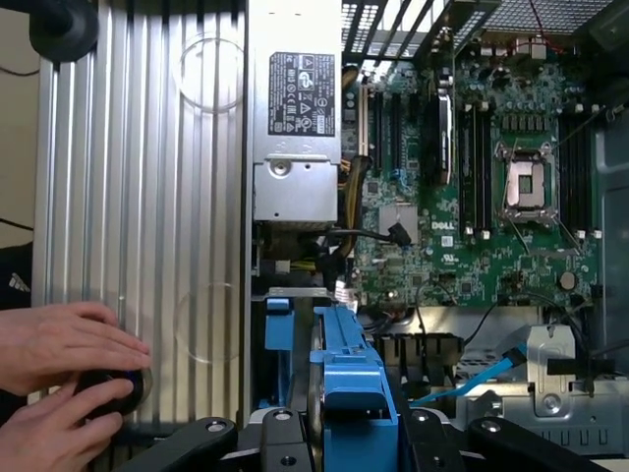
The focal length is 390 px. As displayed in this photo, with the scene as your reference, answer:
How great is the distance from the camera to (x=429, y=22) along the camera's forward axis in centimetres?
37.9

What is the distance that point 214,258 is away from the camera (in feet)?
1.49

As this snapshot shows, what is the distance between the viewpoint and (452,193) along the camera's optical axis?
1.484 ft

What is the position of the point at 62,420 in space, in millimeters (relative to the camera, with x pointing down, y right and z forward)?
(159, -222, 337)

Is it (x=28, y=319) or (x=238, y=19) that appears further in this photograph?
(x=238, y=19)

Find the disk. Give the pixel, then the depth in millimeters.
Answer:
(356,388), 100 millimeters

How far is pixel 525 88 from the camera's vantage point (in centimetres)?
46.1

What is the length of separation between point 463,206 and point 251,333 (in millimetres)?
294

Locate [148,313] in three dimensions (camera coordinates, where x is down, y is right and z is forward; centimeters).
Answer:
(8.4, -19.1, 44.6)

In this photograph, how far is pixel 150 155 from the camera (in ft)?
1.49

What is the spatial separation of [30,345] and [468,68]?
21.51 inches

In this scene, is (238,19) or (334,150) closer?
(334,150)

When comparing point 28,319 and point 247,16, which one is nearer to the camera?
point 247,16

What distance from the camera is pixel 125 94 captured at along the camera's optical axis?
454 millimetres

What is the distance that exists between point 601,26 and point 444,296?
0.33 m

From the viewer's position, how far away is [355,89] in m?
0.44

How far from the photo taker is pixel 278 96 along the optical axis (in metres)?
0.29

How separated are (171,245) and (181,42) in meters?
0.24
